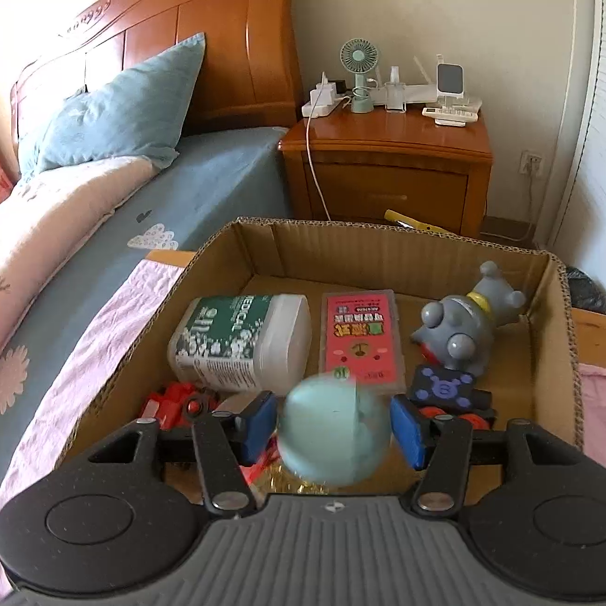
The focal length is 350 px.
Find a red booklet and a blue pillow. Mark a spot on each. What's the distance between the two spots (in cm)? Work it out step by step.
Red booklet: at (360, 339), depth ≈ 23.6 cm
Blue pillow: at (137, 114), depth ≈ 68.3 cm
Offset in the image plane ≈ 76.3 cm
Depth offset = 68.3 − 23.6 = 44.7 cm
Total distance = √(offset in the image plane² + depth offset²) = √(76.3² + 44.7²) = 88.4 cm
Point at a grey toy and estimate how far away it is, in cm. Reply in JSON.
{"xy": [456, 335], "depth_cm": 19.9}
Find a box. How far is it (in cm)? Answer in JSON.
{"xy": [311, 259], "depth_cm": 27.6}
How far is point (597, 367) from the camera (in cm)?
21.9
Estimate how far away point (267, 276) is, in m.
0.303
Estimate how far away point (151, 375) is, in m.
0.206
